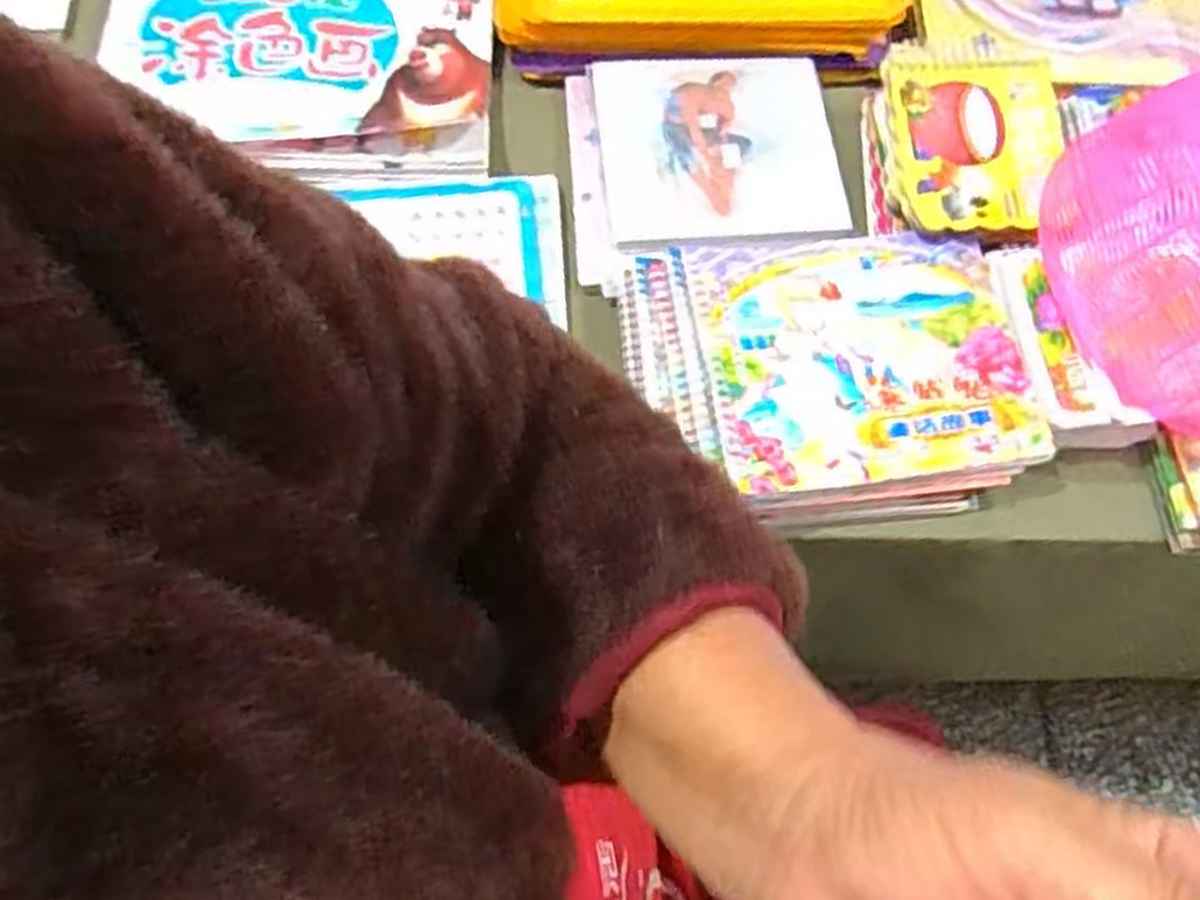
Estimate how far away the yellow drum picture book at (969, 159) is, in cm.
67.9
